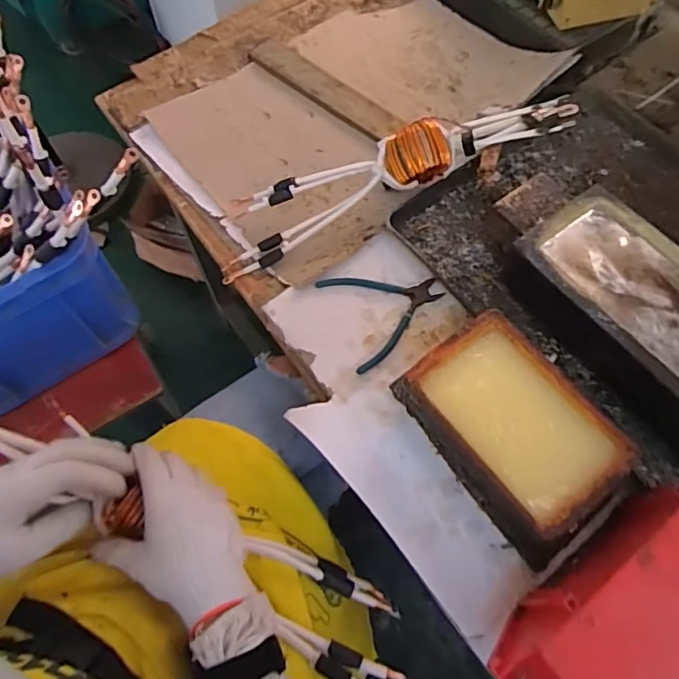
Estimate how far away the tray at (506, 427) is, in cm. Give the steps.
Edges: (441, 343), (587, 519)
Physical span ≈ 23.1 cm
Apparent span = √((587 − 441)² + (519 − 343)²) = 229 px
Focal length ≈ 540 px
Distance from the camera = focal length × physical span / apparent span = 540 × 23.1 / 229 = 54.5 cm
